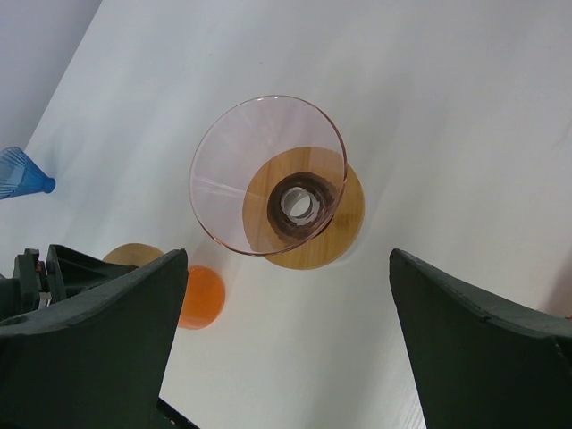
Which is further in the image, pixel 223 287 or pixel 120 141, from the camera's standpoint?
pixel 120 141

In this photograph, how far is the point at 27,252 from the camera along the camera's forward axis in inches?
11.42

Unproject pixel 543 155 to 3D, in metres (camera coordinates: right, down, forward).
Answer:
(0.294, -0.071, 0.401)

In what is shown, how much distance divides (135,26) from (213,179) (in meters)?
0.590

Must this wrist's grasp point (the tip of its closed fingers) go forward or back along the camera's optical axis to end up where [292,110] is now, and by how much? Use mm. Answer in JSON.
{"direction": "forward", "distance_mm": 111}

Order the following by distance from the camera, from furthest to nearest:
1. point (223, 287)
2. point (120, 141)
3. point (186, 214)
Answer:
point (120, 141)
point (186, 214)
point (223, 287)

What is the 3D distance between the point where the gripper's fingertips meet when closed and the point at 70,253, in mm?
266

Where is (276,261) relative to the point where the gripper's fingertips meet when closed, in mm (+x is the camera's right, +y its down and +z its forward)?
(-11, 25, 179)

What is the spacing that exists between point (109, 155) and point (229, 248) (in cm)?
50.7

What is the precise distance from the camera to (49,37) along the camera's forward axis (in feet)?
2.303

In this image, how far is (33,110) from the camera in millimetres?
730

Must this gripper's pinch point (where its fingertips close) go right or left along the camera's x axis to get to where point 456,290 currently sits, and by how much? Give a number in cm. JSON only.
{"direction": "right", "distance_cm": 4.7}

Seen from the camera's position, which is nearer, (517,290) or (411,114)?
(517,290)

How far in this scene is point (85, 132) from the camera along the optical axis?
66.4cm

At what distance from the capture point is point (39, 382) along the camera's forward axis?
6.3cm

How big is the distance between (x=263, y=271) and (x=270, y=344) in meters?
0.097

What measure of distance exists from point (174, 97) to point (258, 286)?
365 mm

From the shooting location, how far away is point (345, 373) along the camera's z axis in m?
0.420

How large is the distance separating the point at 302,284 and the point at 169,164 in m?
0.304

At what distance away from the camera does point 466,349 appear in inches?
3.33

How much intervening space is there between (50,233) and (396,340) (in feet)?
2.033

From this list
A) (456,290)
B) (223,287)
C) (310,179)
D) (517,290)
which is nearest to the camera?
(456,290)

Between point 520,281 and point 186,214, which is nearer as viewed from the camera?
point 520,281

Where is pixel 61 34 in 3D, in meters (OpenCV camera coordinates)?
(-0.474, -0.378, 0.716)

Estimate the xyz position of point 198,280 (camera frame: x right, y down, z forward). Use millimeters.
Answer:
(-129, 90, 494)

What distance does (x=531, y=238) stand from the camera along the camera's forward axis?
38.7 cm

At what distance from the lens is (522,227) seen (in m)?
0.392
